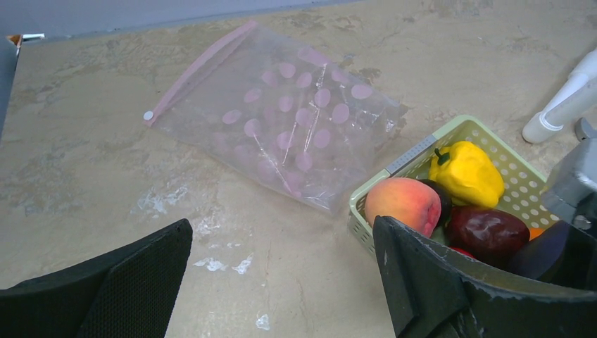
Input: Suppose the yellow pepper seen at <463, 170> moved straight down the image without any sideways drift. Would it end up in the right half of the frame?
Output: yes
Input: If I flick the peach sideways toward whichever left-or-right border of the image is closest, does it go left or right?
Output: right
